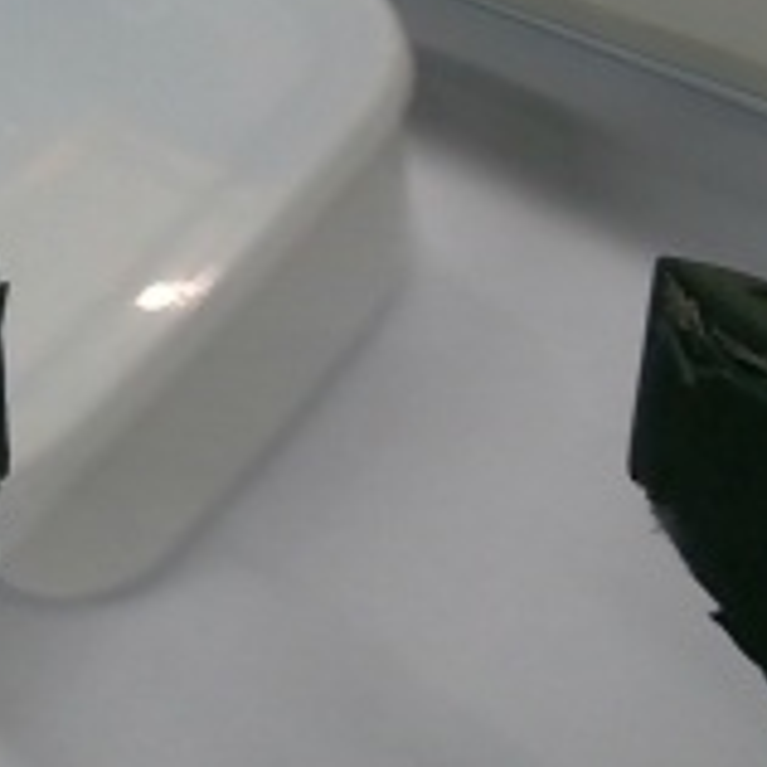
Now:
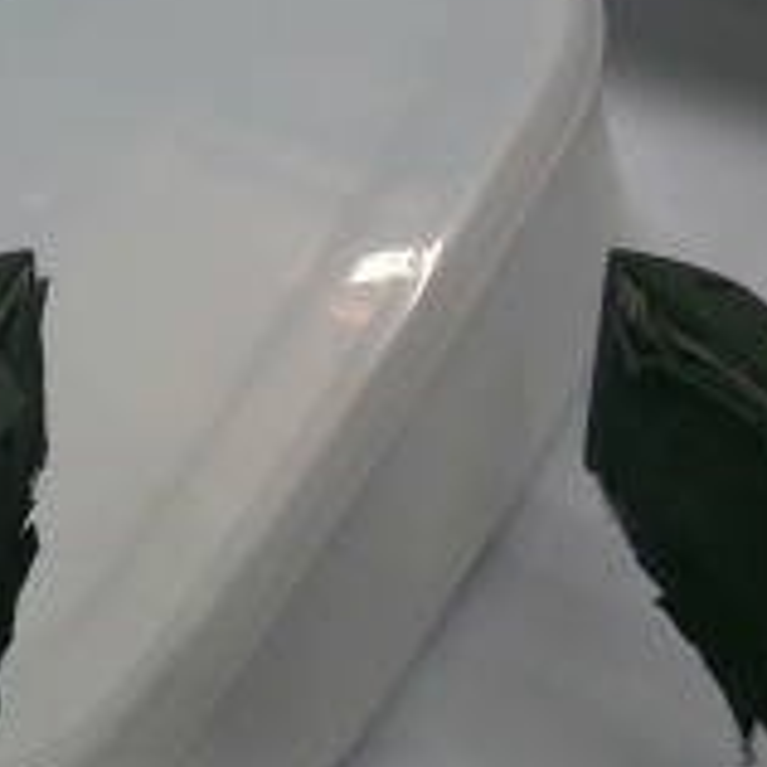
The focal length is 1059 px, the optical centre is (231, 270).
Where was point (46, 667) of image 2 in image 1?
out of view
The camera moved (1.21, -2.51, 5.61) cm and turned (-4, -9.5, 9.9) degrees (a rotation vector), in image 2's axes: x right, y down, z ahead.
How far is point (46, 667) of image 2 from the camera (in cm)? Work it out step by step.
Match in image 1: out of view, so can't triangulate
Depth by eye ≈ 10.6 cm
